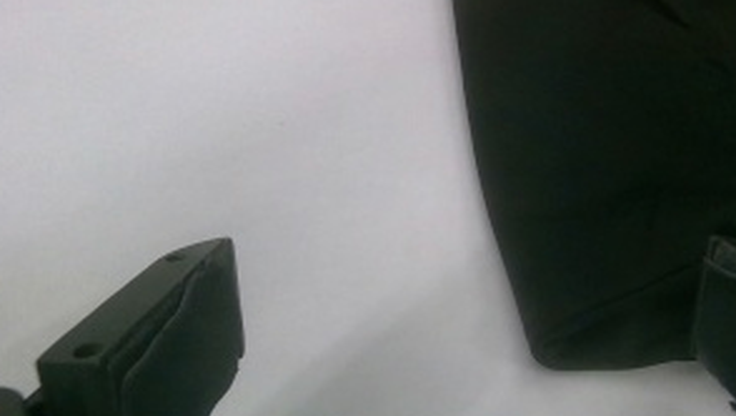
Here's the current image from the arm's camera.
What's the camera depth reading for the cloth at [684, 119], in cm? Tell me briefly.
The cloth at [684, 119] appears at a camera distance of 17.8 centimetres.
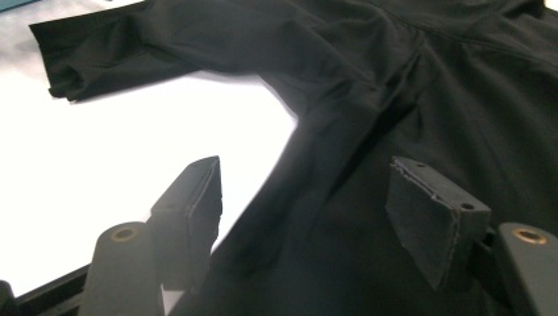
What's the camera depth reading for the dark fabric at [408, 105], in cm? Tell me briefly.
The dark fabric at [408, 105] appears at a camera distance of 18.8 centimetres.
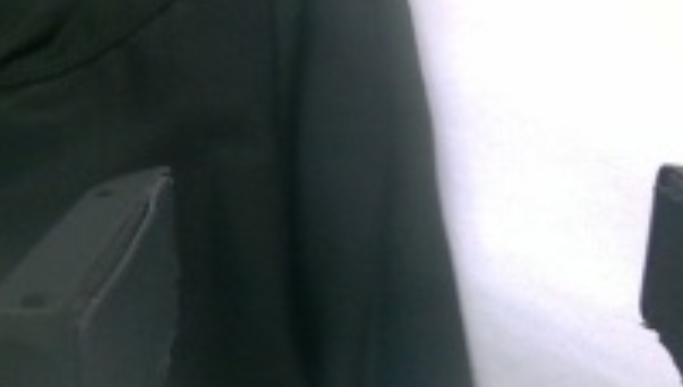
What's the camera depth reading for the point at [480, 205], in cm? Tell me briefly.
The point at [480, 205] appears at a camera distance of 15.6 centimetres.
